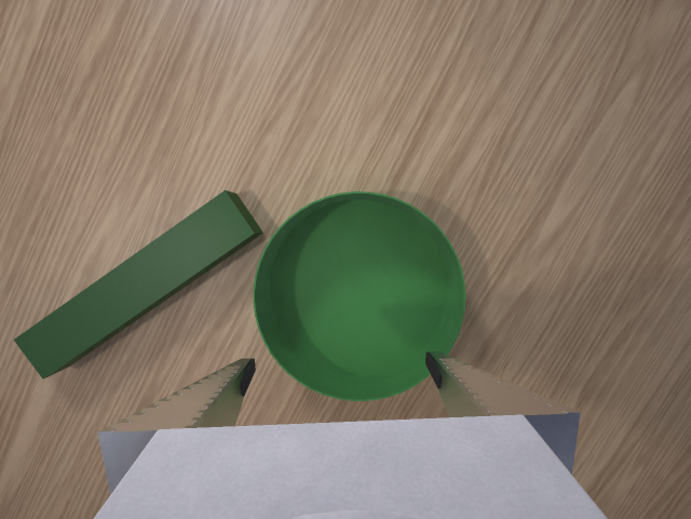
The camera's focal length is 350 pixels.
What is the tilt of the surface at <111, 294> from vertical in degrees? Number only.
90
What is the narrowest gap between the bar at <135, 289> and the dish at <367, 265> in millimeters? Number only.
13
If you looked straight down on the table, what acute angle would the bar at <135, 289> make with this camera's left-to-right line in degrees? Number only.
34
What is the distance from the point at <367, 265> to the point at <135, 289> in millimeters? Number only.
148
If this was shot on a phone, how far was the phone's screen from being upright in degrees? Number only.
85
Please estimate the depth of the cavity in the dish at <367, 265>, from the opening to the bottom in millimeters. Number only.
32
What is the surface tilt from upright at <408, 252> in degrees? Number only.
90
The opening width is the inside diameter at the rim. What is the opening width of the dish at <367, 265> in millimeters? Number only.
120
